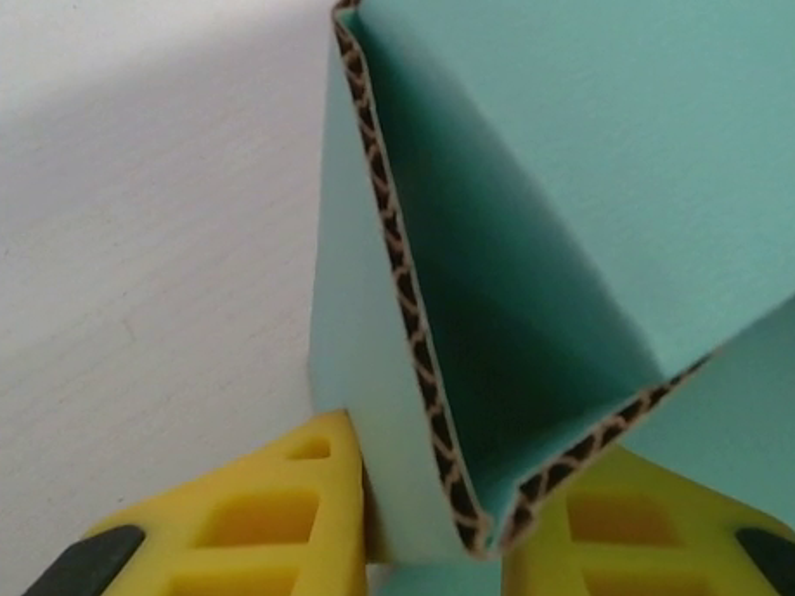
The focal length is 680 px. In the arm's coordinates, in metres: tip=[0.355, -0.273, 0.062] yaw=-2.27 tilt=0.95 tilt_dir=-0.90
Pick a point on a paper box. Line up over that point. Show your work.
Paper box: pixel (615, 125)
Spot straight below the gripper: (453, 456)
Error right in the picture ~ 0.004 m
Error up in the picture ~ 0.026 m
Picture right, in the arm's axes = (cos(yaw), sin(yaw)) = (cos(-2.27), sin(-2.27)) = (-0.644, -0.765)
Picture up, in the arm's axes = (-sin(yaw), cos(yaw)) = (0.765, -0.644)
Move = error right * picture right + error up * picture up = 0.004 * (-0.644, -0.765) + 0.026 * (0.765, -0.644) = (0.017, -0.020) m
Target = tip + move = (0.355, -0.273) + (0.017, -0.020) = (0.372, -0.293) m
Length of the move = sqrt(0.017**2 + (-0.020)**2) = 0.026 m
Lined up before the move (within 0.02 m)? 0.026 >= 0.02, so no
